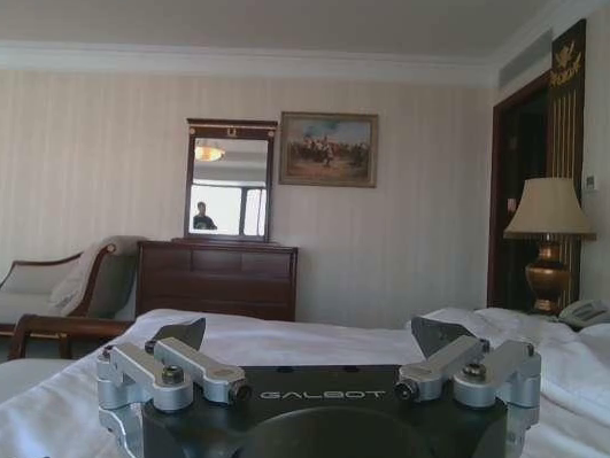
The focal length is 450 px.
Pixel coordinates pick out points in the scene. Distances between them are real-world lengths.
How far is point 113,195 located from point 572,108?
330.2cm

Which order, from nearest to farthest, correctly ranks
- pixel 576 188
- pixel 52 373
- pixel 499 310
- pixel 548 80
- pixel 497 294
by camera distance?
1. pixel 52 373
2. pixel 499 310
3. pixel 576 188
4. pixel 548 80
5. pixel 497 294

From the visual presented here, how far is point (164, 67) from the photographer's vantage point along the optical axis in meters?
3.690

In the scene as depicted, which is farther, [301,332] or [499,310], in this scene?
[499,310]

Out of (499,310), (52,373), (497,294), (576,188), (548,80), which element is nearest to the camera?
(52,373)

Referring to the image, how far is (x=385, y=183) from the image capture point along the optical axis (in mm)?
3724

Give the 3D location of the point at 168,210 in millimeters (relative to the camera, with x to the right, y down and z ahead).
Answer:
(-1125, -151, 3670)

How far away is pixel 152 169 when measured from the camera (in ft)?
12.052

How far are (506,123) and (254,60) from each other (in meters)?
2.066

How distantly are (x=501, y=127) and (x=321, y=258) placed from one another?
5.714 feet

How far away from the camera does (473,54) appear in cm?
366.1

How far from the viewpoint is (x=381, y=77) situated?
147.18 inches

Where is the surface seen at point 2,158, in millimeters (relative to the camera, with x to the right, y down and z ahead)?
(-2521, -585, 3632)

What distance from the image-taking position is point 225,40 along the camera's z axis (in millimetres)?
3514

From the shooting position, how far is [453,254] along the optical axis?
372.0cm

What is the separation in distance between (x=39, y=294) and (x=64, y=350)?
842 mm

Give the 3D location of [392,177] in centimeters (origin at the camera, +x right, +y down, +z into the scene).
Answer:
(70.7, -42.3, 372.7)

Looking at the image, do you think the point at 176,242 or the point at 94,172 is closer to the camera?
the point at 176,242

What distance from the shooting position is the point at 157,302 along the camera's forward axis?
3.184 metres

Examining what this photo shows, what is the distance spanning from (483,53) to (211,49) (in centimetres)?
218.5

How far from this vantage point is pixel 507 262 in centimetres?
355.5

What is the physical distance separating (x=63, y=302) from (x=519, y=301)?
3323mm

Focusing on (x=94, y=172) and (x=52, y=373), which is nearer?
(x=52, y=373)
